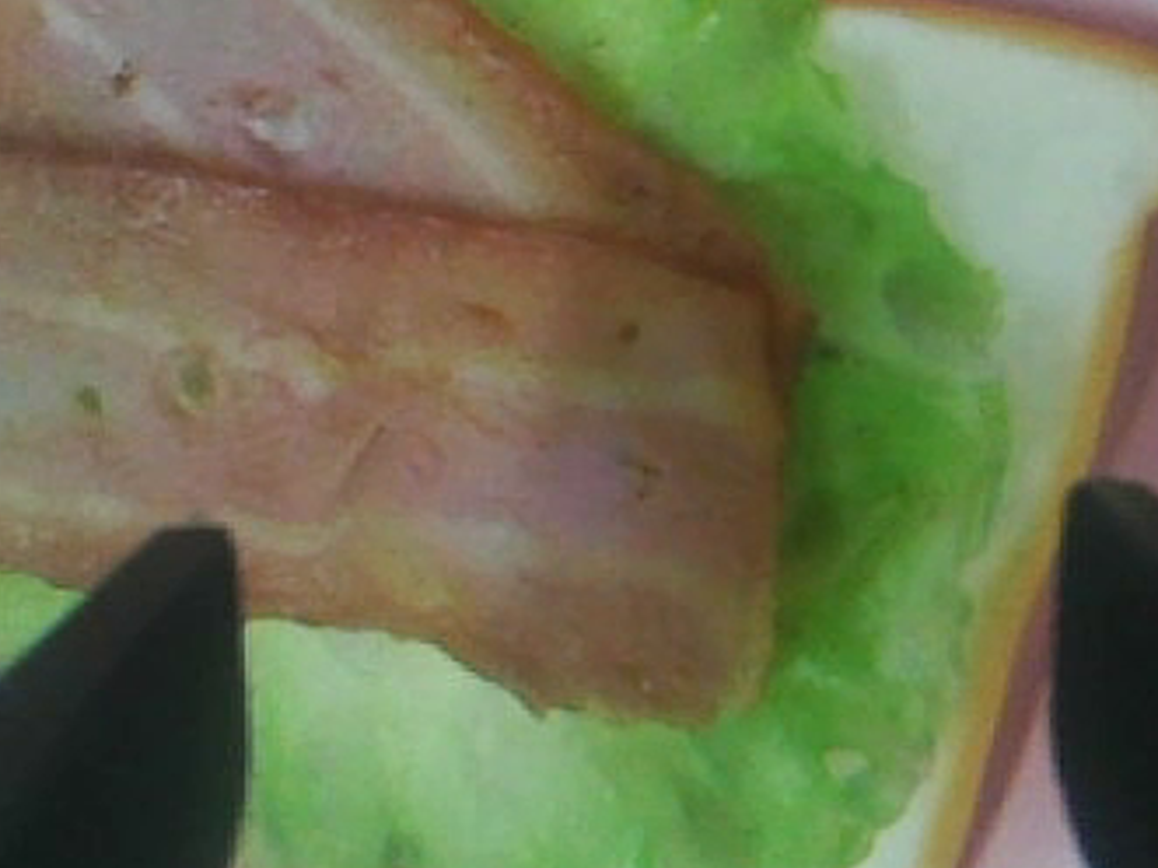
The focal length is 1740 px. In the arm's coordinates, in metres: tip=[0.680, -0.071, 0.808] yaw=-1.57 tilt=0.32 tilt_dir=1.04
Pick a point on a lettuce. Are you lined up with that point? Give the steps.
Lettuce: at (449, 838)
Where the gripper would land: (723, 444)
Error right in the image ≈ -0.027 m
Error up in the image ≈ -0.046 m
Image right, in the arm's axes = (cos(yaw), sin(yaw)) = (cos(-1.57), sin(-1.57)) = (0.001, -1.000)
Image up, in the arm's axes = (-sin(yaw), cos(yaw)) = (1.000, 0.001)
Move = error right * image right + error up * image up = -0.027 * (0.001, -1.000) + (-0.046) * (1.000, 0.001) = (-0.046, 0.027) m
Goal = tip + move = (0.680, -0.071) + (-0.046, 0.027) = (0.634, -0.044) m
Length of the move = sqrt((-0.046)^2 + 0.027^2) = 0.053 m
Lined up (within 0.02 m)? 0.053 >= 0.02, so no
